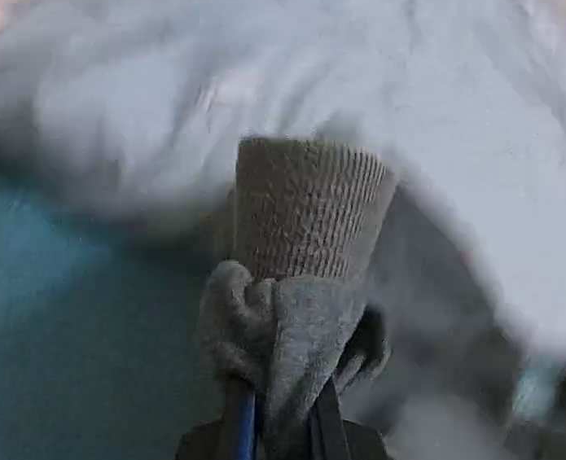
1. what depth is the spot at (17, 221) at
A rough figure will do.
It's 25 centimeters away.
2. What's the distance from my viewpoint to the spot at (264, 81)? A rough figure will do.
36 centimeters, roughly.
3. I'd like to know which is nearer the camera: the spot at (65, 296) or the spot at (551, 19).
Pretty sure it's the spot at (65, 296).
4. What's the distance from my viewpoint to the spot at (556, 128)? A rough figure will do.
I'd estimate 65 centimeters.
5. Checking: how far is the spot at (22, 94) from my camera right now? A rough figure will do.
That's 24 centimeters.
